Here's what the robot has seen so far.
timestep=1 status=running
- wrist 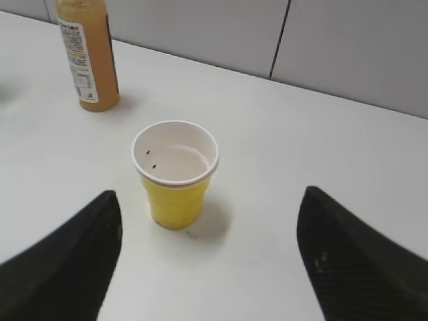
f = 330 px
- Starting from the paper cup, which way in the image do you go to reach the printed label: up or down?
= up
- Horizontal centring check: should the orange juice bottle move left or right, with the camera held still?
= right
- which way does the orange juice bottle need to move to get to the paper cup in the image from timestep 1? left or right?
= right
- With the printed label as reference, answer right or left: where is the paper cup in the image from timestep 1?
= right
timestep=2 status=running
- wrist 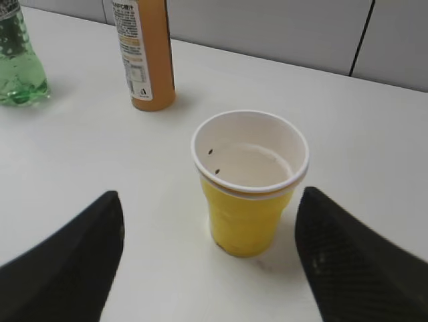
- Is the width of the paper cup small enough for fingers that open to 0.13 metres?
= yes
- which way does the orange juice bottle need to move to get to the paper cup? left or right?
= right
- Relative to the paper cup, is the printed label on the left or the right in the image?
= left
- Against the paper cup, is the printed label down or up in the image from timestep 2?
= up
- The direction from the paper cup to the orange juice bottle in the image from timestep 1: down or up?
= up
